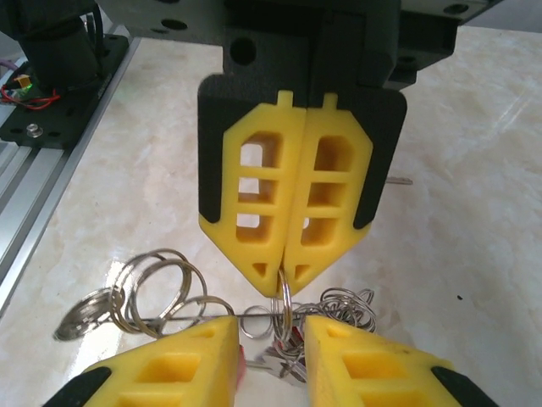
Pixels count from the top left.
As seen in the photo, which lies farther from the camera: the surface at [534, 165] or the surface at [375, 318]? the surface at [534, 165]
distance from camera to the surface at [408, 13]? 9.3cm
How far is the surface at [129, 336] from me, looking through this camera? 22.6cm
How much is the distance from the surface at [534, 165] to the surface at [61, 193]? 48.1cm
Which of the surface at [61, 193] and the surface at [356, 363] is at the front, depth-wise? the surface at [356, 363]
